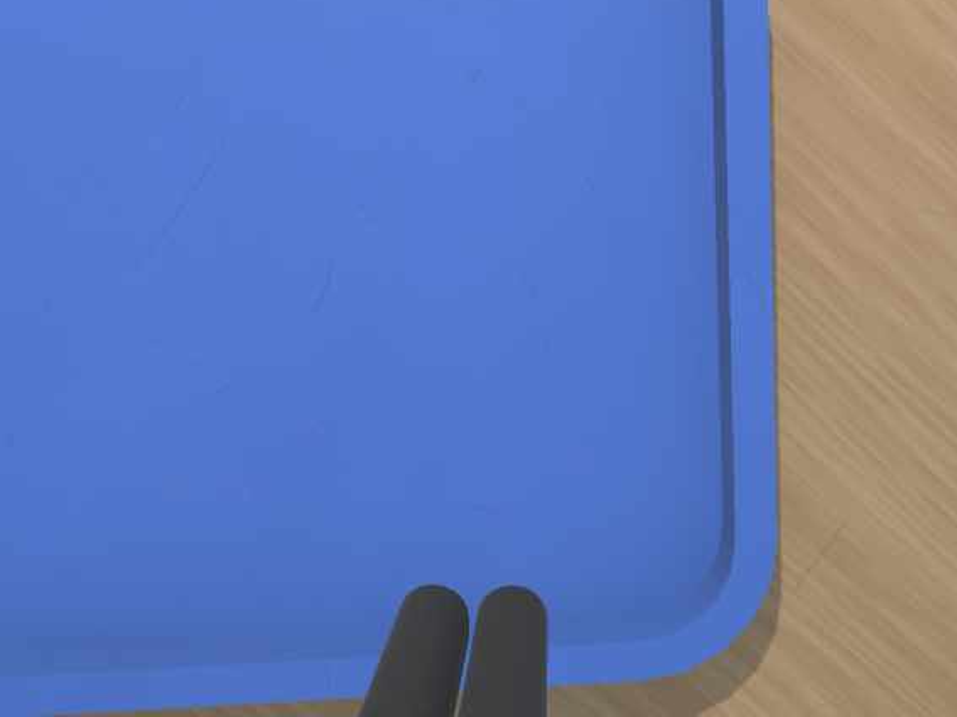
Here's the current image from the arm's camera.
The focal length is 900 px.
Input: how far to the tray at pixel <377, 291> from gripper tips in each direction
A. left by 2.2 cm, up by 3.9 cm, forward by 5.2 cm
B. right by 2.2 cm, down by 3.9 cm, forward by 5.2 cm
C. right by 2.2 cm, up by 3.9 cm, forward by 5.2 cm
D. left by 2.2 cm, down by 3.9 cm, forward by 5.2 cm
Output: A. left by 2.2 cm, up by 3.9 cm, forward by 5.2 cm
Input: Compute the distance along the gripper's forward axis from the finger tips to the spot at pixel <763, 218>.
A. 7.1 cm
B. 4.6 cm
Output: B. 4.6 cm
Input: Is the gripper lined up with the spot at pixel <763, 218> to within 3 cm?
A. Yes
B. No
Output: B. No
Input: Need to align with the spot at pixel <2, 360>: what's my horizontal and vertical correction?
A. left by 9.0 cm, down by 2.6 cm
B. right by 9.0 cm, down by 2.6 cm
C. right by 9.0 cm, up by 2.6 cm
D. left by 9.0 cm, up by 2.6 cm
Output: D. left by 9.0 cm, up by 2.6 cm
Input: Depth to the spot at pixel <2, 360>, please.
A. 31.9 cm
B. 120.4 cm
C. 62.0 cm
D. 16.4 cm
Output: D. 16.4 cm
